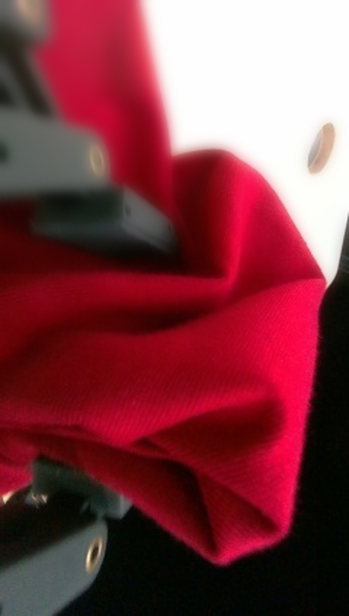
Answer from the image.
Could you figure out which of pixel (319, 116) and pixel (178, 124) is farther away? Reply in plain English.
Looks like pixel (319, 116).
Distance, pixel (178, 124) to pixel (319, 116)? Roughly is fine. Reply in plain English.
That's roughly 17 cm.
